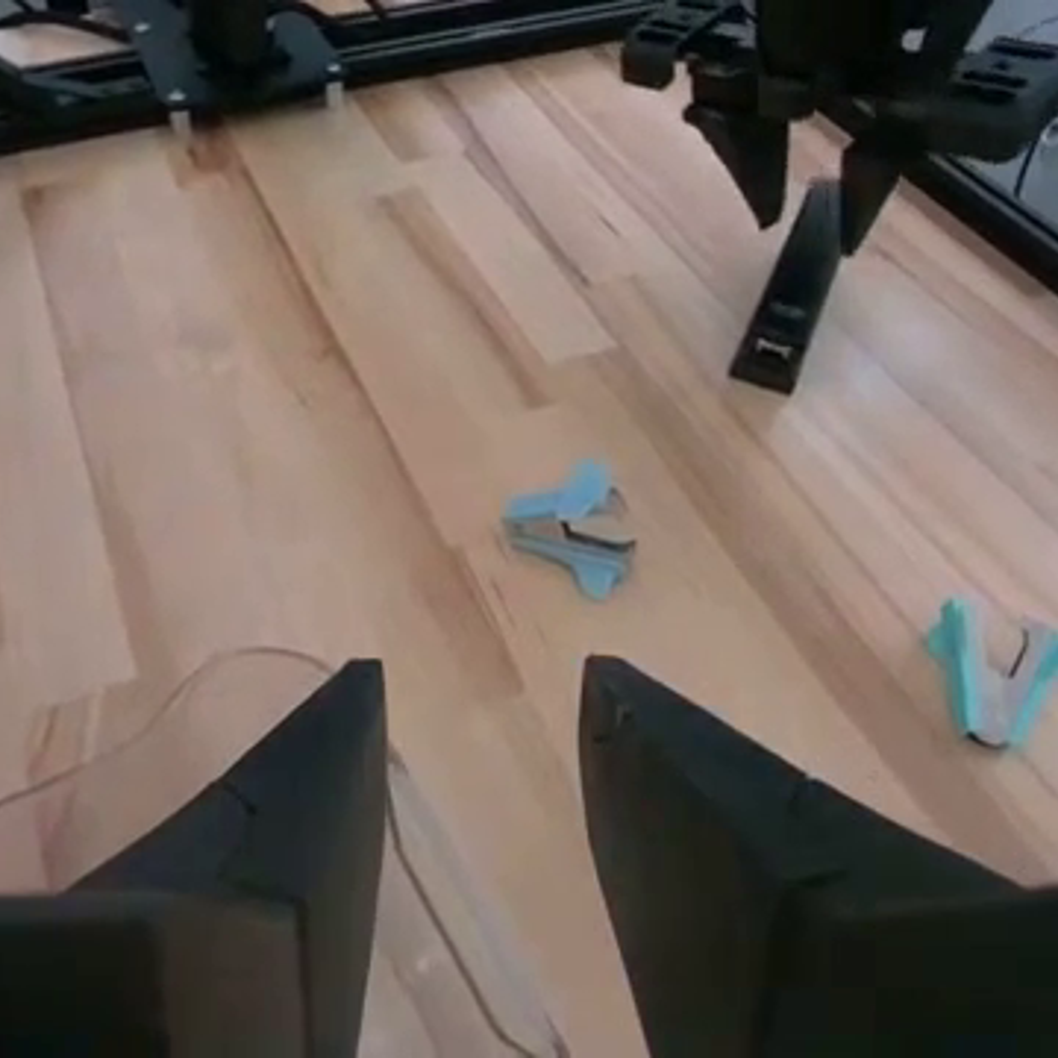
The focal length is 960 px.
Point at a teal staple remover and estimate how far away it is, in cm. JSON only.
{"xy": [565, 518], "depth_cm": 37.8}
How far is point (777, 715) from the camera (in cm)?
36.6
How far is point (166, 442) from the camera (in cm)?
45.6
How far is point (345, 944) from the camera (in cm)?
7.5
